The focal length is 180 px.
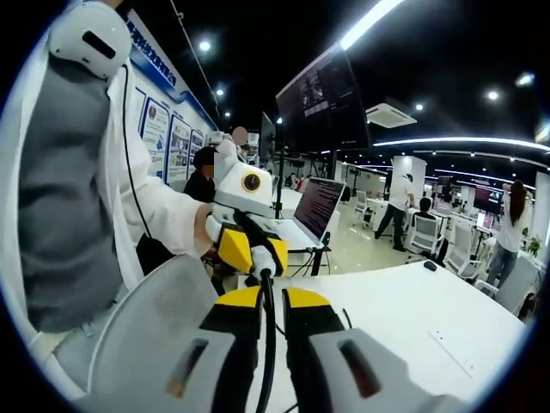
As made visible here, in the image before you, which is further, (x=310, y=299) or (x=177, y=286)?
(x=177, y=286)

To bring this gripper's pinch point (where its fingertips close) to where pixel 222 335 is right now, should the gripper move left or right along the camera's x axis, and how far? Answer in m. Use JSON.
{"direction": "left", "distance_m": 0.025}

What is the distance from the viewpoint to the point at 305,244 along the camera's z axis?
25.79 inches

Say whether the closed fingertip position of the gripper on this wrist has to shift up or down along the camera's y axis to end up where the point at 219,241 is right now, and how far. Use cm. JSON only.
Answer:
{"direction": "up", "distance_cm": 2.7}

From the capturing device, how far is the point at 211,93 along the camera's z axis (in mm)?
3058

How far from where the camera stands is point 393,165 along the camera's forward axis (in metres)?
4.89

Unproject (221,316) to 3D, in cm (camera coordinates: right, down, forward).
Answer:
(-2.5, 5.0, 7.1)

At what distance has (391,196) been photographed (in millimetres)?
3142

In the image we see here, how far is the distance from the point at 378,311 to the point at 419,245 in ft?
8.03

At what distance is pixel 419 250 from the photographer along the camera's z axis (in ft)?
7.35

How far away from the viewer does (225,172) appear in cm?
24.4

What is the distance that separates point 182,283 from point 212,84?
12.207 feet

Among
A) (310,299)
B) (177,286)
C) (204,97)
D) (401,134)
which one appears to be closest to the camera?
(310,299)

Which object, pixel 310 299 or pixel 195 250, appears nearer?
pixel 310 299

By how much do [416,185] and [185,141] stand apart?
646.3cm

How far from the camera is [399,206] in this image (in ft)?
9.62

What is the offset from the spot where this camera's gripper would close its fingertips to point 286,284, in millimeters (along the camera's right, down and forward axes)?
(39, 223, 513)

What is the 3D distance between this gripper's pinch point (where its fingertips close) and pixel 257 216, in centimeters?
14.4

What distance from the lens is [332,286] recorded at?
63.8 centimetres

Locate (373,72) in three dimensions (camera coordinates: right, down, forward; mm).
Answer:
(1398, -1926, 1759)

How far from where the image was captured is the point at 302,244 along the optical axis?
2.149 feet

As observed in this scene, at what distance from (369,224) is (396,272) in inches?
147.19

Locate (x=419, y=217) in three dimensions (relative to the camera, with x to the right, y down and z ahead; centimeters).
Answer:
(212.4, 13.3, 204.5)

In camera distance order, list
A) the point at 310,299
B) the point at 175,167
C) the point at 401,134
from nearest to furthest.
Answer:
the point at 310,299
the point at 175,167
the point at 401,134

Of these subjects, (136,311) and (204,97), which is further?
(204,97)

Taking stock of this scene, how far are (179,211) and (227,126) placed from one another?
5126mm

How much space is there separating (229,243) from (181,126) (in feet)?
10.17
